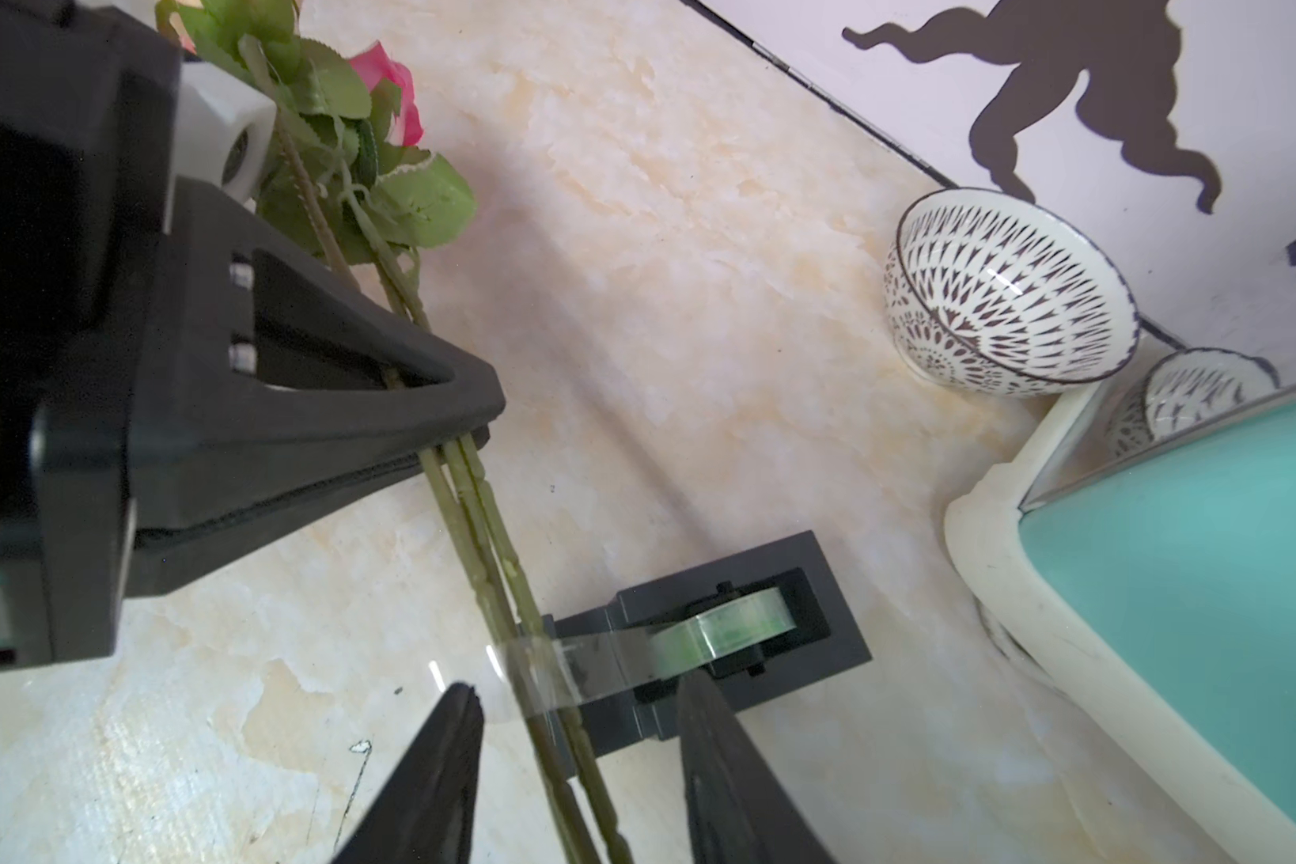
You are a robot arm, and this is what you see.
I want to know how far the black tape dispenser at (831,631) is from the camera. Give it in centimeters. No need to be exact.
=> About 18 centimeters.
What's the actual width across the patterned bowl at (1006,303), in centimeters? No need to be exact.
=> Looks like 12 centimeters.
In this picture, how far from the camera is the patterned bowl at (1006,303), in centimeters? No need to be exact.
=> Close to 30 centimeters.
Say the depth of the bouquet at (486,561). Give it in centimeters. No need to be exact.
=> About 12 centimeters.
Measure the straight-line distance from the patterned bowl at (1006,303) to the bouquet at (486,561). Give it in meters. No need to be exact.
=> Approximately 0.33 meters.
